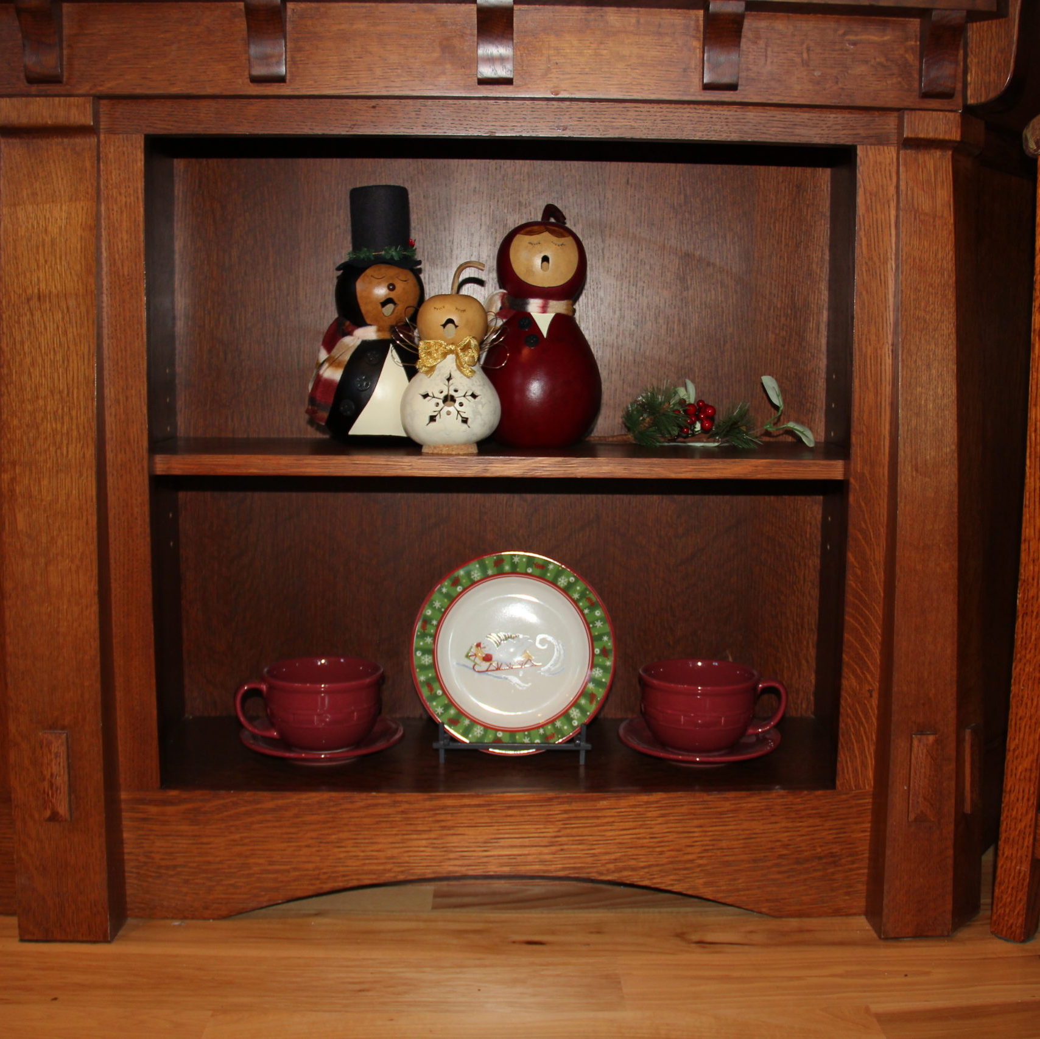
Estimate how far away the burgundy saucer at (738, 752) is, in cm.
121.7
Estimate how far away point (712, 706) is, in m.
1.182
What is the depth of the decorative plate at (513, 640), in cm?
123.8
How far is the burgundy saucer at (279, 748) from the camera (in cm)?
122.3
